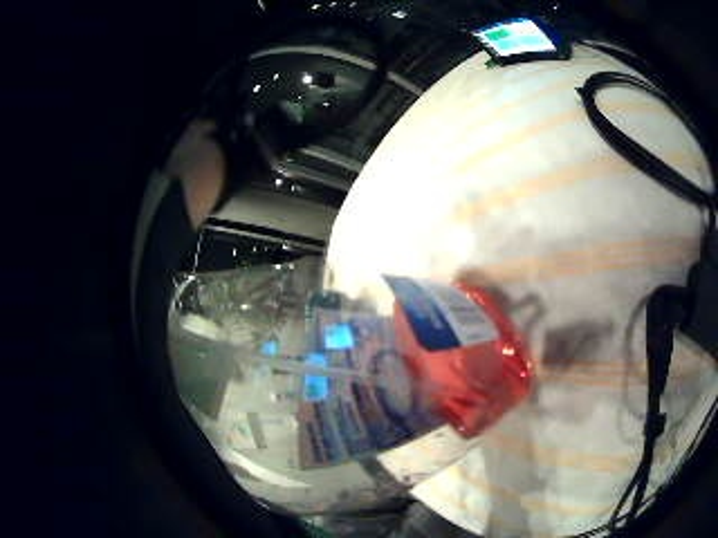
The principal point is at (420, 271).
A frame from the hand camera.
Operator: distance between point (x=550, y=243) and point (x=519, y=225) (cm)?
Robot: 2.9 cm
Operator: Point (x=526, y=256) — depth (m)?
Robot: 0.115 m
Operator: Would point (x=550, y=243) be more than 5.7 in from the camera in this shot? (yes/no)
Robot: no
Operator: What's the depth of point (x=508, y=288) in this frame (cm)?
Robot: 12.5 cm
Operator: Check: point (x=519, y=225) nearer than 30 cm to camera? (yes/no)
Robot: yes
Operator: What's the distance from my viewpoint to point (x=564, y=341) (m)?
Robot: 0.086 m
